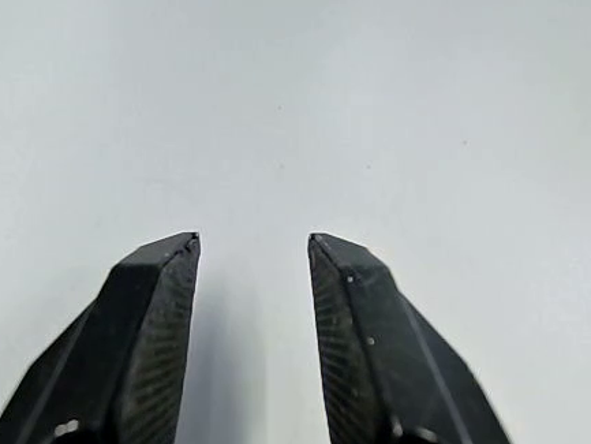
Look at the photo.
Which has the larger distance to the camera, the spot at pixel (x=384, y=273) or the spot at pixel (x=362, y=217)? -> The spot at pixel (x=362, y=217) sits farther back.
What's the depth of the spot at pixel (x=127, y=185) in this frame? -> I'd estimate 13.0 cm.
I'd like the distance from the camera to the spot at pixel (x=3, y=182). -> That's 12.0 cm.
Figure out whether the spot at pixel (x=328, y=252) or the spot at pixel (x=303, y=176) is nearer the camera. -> The spot at pixel (x=328, y=252) sits closer.
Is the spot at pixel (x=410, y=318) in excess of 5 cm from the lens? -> Yes.
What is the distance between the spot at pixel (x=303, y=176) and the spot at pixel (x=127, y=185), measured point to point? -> I get 6.0 cm.
